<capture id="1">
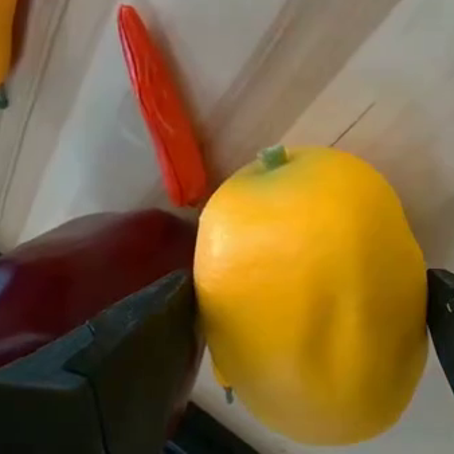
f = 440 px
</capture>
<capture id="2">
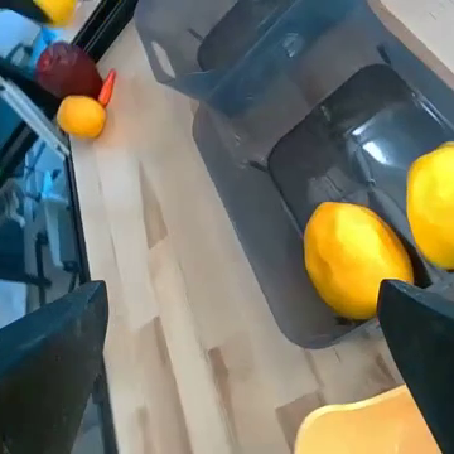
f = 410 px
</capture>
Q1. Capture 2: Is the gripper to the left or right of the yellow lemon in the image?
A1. left

